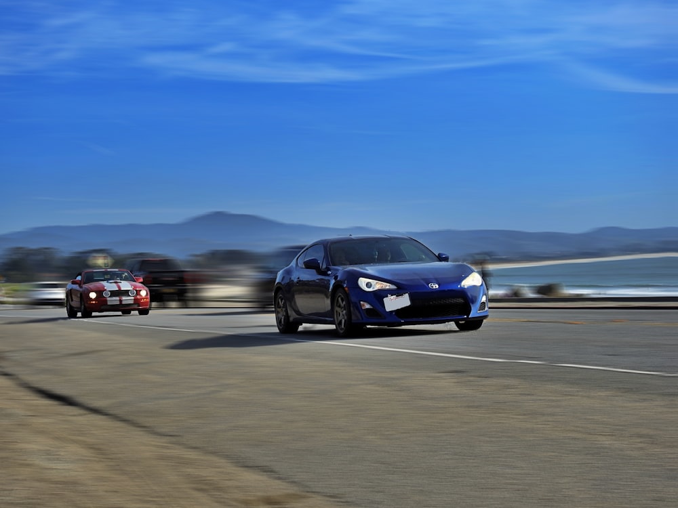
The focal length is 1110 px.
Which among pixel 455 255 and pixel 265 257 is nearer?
pixel 265 257

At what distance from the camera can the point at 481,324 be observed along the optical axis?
52.5 ft

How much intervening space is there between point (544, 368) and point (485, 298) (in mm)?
5356

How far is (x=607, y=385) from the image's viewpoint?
28.9 feet

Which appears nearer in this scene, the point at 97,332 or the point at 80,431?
the point at 80,431

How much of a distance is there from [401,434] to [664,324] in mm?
10950

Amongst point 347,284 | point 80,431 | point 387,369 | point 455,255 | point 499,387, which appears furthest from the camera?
point 455,255

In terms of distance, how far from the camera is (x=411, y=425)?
279 inches

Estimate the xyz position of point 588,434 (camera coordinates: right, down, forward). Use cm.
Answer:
(148, 107, 654)

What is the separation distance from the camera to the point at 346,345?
45.9ft

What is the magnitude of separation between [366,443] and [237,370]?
15.4ft

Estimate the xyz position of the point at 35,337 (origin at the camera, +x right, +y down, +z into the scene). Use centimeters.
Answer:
(-504, 139, 1836)

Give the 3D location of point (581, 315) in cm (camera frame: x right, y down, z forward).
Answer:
(465, 118, 2122)

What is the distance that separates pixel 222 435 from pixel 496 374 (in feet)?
11.9

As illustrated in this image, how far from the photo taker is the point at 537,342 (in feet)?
44.3

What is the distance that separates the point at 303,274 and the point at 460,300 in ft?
9.51

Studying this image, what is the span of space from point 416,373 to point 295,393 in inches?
62.2

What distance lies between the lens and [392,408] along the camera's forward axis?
788cm

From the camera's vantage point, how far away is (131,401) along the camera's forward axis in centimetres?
882

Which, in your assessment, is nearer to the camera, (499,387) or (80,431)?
(80,431)

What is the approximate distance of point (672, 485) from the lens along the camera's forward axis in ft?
16.8

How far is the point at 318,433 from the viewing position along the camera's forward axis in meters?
6.88

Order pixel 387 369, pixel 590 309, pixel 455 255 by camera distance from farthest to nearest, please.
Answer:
pixel 455 255
pixel 590 309
pixel 387 369
